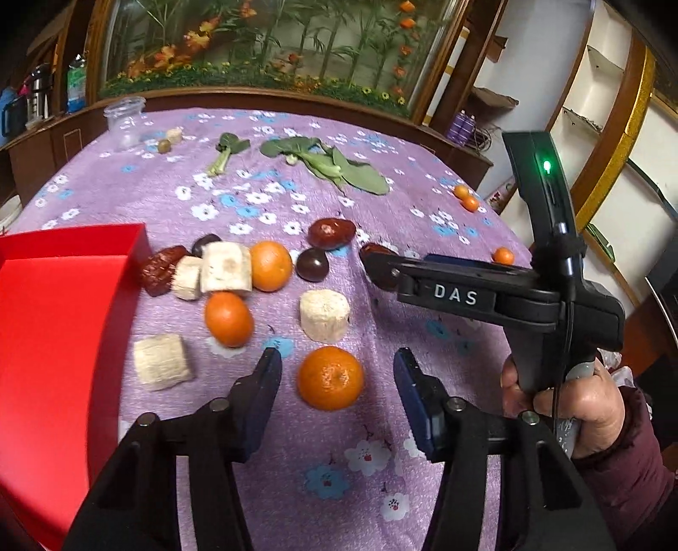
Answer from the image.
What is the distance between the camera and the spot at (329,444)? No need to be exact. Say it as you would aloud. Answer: one hundred twenty-eight millimetres
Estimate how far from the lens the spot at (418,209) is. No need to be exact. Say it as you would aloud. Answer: three hundred sixty-seven millimetres
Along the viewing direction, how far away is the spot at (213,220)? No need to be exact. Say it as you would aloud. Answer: two hundred twenty-six millimetres
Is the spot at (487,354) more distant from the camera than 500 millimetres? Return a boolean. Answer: false
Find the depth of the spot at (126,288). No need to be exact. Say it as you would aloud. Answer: one hundred twenty-nine millimetres
